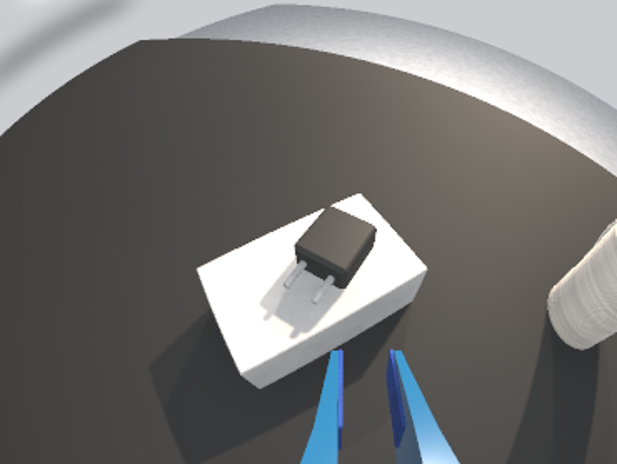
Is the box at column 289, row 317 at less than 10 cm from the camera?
No

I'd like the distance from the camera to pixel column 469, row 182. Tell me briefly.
Depth: 30.0 cm.

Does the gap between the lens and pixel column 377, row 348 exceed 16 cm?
Yes

